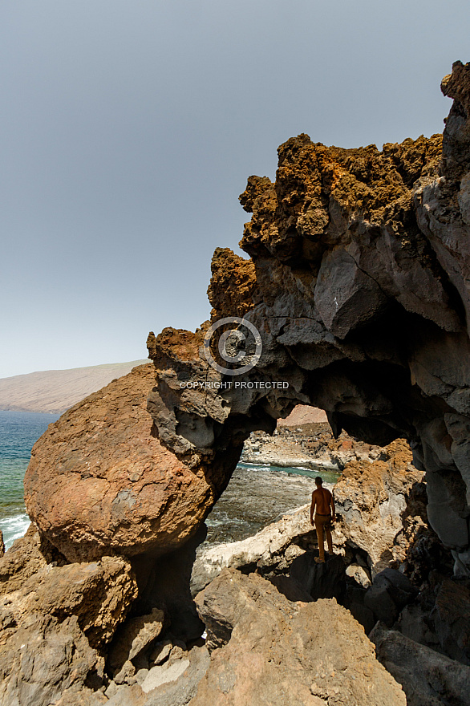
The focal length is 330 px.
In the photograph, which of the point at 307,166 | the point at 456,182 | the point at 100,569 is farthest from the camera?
the point at 100,569

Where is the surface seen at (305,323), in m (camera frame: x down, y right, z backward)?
(-0.50, 1.22, -5.63)

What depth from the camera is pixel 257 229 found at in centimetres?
550

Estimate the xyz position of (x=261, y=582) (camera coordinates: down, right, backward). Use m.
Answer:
(3.91, 0.46, -5.61)

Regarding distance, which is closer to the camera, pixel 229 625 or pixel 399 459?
pixel 229 625

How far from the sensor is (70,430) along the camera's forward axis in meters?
7.57

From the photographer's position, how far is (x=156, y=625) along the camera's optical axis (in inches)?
264

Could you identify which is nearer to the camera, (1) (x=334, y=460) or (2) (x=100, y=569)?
(2) (x=100, y=569)

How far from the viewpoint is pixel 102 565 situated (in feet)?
19.7

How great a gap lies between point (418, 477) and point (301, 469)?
2554 centimetres

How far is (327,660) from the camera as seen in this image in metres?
3.97

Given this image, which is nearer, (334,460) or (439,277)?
(439,277)

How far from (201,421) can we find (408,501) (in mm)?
8025

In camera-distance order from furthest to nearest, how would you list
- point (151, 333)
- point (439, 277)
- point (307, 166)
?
point (151, 333)
point (307, 166)
point (439, 277)

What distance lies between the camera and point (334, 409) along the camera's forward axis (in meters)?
6.89

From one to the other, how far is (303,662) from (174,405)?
456cm

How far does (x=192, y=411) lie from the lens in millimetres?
6902

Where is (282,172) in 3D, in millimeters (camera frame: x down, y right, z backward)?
(-2583, 682, -4695)

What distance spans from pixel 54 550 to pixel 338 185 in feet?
27.9

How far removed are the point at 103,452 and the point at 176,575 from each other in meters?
4.06

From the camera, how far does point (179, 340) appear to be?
7105 millimetres

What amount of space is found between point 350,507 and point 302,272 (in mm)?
9905

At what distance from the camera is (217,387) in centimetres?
689
